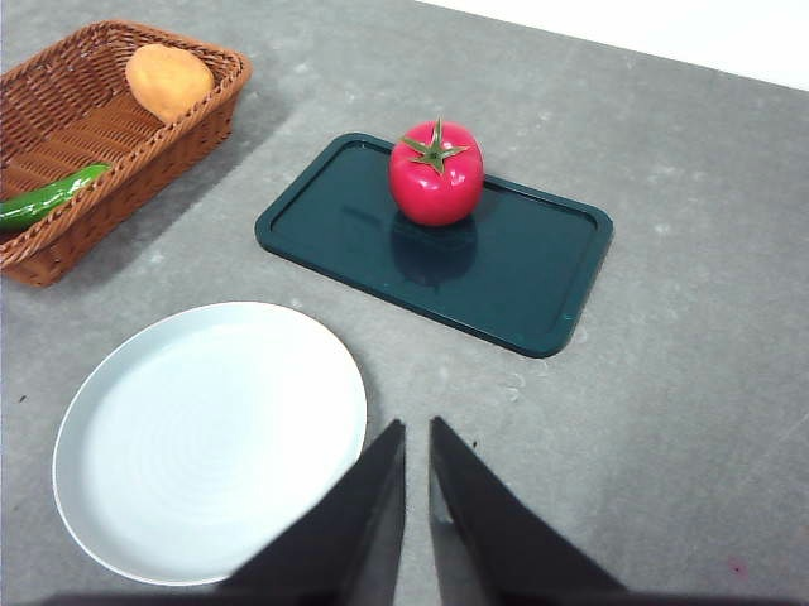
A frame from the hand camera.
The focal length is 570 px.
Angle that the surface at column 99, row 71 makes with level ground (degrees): 72 degrees
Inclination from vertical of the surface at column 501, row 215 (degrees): 90 degrees
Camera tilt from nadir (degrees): 38 degrees
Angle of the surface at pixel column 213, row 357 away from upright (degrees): 88 degrees
